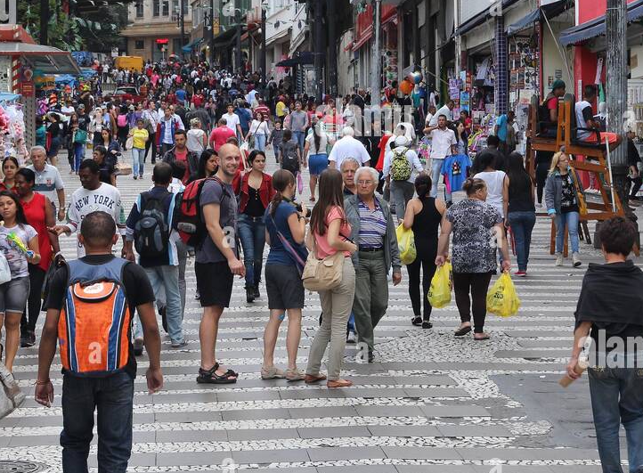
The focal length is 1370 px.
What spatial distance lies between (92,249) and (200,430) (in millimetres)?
2804

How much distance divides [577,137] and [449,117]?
570 inches

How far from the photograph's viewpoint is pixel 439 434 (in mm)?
9361

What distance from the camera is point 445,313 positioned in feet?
49.7

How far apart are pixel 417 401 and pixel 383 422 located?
2.69ft

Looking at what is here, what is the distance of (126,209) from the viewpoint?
27471 mm

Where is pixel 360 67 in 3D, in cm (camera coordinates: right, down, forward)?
(172, -751, 6032)

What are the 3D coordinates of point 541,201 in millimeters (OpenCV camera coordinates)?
(3892, -611, 24018)

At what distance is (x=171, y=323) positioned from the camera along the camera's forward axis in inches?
510

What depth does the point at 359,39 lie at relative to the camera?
59075 millimetres

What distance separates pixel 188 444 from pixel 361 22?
51.1 metres

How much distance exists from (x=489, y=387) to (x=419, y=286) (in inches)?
139

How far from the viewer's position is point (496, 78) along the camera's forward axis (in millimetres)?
34249

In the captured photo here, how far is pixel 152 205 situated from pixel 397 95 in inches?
1054

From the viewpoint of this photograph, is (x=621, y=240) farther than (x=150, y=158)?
No

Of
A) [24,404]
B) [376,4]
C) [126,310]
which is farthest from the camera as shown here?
[376,4]

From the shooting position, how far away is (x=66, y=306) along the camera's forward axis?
22.9 ft

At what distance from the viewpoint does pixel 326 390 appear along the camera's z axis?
1094 cm

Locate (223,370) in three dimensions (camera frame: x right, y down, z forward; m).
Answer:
(-0.80, 1.09, 11.28)

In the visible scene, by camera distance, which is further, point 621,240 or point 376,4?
point 376,4

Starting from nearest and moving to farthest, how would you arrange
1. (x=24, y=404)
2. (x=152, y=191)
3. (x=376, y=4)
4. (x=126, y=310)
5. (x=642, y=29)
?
1. (x=126, y=310)
2. (x=24, y=404)
3. (x=152, y=191)
4. (x=642, y=29)
5. (x=376, y=4)

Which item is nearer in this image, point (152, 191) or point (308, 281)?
point (308, 281)

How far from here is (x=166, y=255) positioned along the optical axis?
12.4 metres
